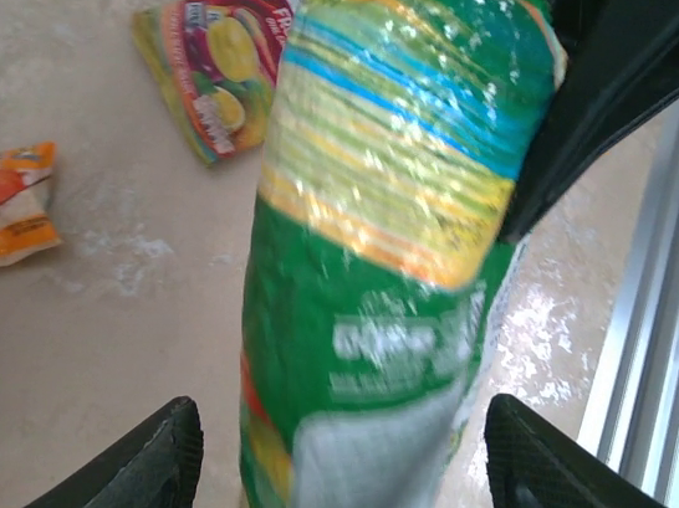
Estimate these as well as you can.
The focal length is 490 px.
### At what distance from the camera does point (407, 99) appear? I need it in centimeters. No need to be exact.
7

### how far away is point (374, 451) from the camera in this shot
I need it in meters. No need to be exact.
0.07

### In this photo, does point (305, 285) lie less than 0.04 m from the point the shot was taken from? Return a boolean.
false

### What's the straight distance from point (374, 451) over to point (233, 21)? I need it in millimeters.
340

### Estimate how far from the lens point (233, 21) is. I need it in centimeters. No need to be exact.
34

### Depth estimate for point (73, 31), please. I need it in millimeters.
351

